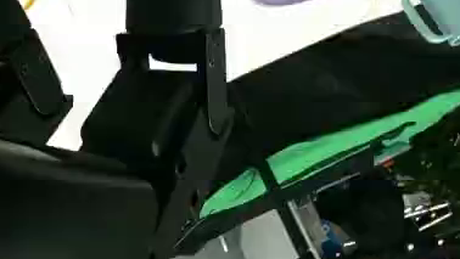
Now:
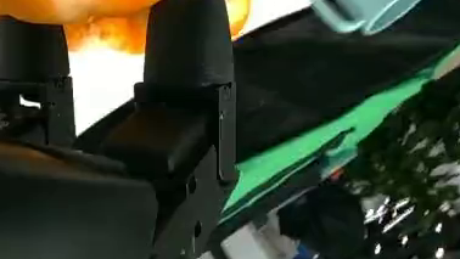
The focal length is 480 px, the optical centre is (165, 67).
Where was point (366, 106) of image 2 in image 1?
[429, 103]
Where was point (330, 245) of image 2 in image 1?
[366, 233]
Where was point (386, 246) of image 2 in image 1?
[419, 245]
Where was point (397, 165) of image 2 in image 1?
[445, 165]
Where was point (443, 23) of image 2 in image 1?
out of view
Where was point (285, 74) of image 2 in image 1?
[359, 66]
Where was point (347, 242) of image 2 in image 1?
[384, 234]
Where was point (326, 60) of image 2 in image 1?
[399, 57]
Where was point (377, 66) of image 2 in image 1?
[447, 68]
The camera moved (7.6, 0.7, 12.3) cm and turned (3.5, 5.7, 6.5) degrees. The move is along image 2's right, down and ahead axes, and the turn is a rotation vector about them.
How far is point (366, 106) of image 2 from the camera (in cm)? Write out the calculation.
In image 1: (429, 103)
Lens distortion: small
With the camera's turn undone = (429, 103) rotated by (-3.5, -5.7, -6.5) degrees = (375, 104)
Disparity in x = 375 - 366 = 9 px, too small to triangulate
Depth ≈ 87.6 cm
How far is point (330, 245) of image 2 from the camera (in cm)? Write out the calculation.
In image 1: (366, 233)
Lens distortion: small
With the camera's turn undone = (366, 233) rotated by (-3.5, -5.7, -6.5) degrees = (334, 239)
Disparity in y = 239 - 245 = -6 px, too small to triangulate
Depth ≈ 263.0 cm
